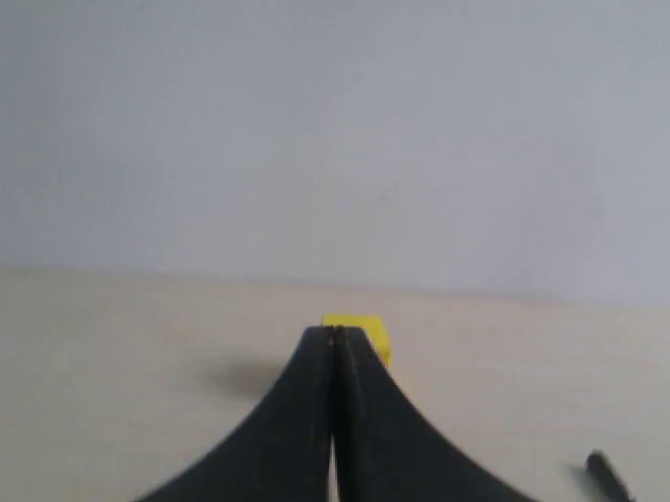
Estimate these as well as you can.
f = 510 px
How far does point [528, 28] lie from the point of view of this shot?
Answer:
0.611 m
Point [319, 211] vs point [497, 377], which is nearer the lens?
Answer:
Point [497, 377]
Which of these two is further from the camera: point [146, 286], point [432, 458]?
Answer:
Point [146, 286]
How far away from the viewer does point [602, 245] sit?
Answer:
0.726 m
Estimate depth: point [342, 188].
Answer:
0.661 m
